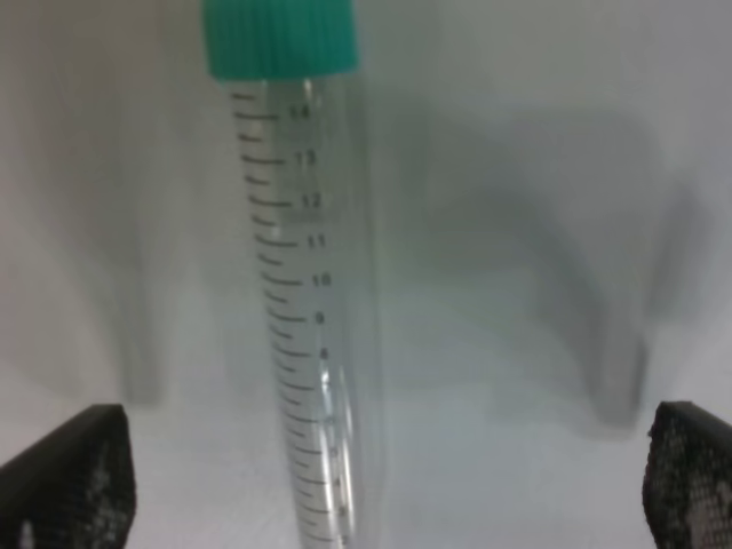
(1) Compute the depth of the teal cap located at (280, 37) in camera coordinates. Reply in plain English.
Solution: It's about 95 mm away.
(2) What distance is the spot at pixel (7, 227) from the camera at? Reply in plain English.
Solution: Looks like 120 mm.
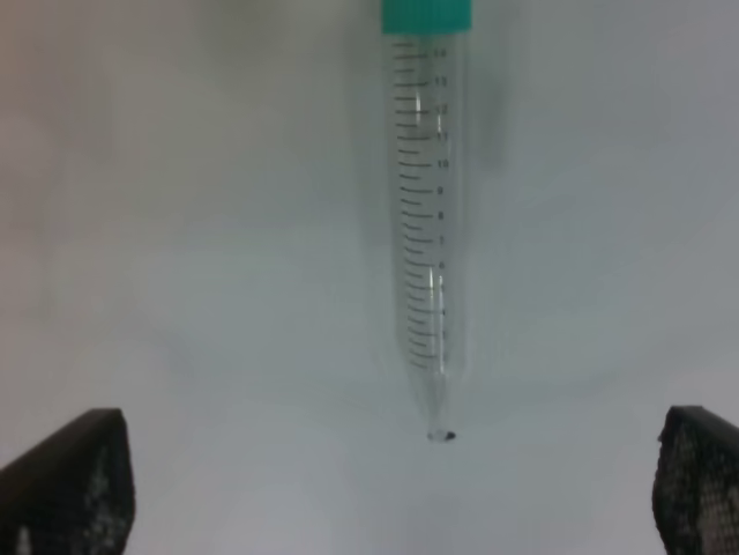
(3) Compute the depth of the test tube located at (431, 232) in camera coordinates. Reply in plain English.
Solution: It's about 189 mm away.
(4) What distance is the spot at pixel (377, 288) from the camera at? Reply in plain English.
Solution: Looks like 194 mm.
